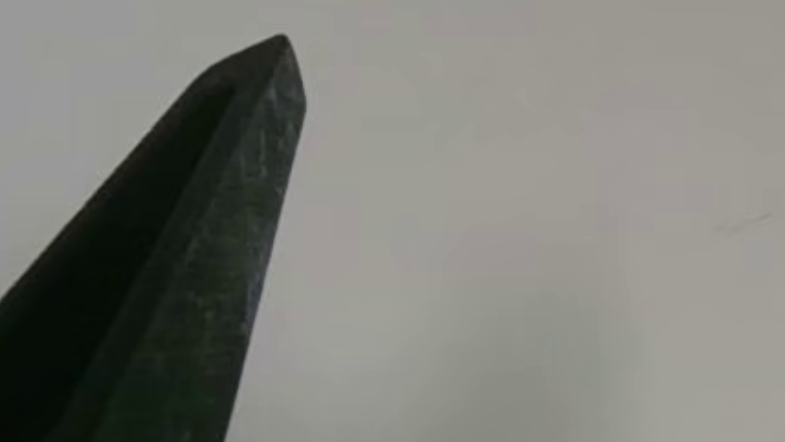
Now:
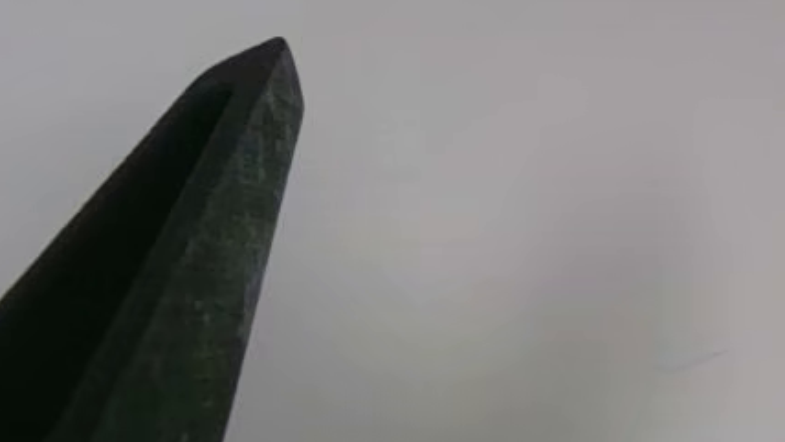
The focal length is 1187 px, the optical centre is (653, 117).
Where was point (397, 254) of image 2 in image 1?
[479, 147]
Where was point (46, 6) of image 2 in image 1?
out of view
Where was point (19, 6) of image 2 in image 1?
out of view
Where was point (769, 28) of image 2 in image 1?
out of view
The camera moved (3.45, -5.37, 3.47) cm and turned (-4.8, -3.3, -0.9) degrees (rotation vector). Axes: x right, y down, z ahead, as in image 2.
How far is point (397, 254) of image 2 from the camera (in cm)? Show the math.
In image 1: (479, 147)
Lens distortion: small
Without the rotation = (479, 147) rotated by (4.8, 3.3, 0.9) degrees = (548, 45)
Disparity in y = 45 - 254 = -209 px
Pixels from centre = 45 - 117 = -72 px
Depth = (focal length * move down - pixels from centre * move ahead) / disparity = (1187 * (-5.37) - (-72) * 3.47) / (-209) = (-6374.19 - (-249.84)) / (-209) = -6124.35 / (-209) = 29.3 cm
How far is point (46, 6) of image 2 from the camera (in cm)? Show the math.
In image 1: out of view, so can't triangulate
Estimated depth ≈ 33.9 cm
